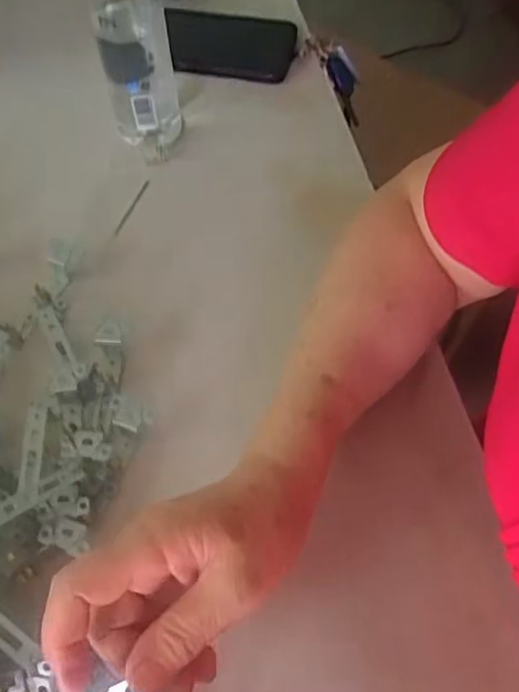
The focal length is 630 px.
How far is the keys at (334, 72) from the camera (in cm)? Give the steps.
Edge pixels: (303, 41), (358, 123)
Physical size ≈ 9.4 cm
Apparent size = √((358 - 303)² + (123 - 41)²) = 99 px
Distance from the camera = focal length · physical size / apparent size = 630 · 9.4 / 99 = 59.8 cm
